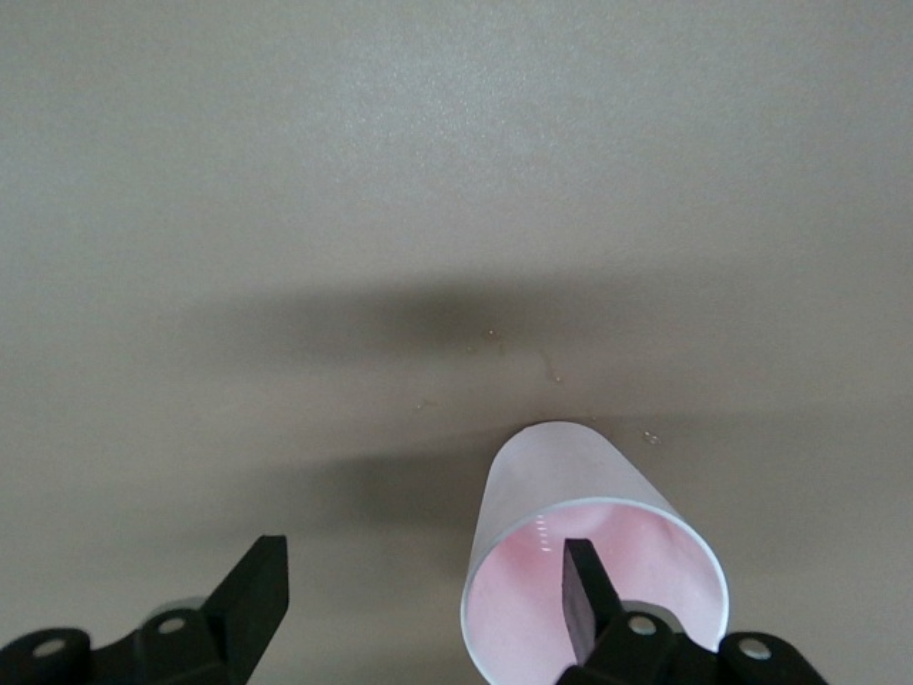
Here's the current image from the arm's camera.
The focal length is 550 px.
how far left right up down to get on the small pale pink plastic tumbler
About 4.0 centimetres right and 2.1 centimetres up.

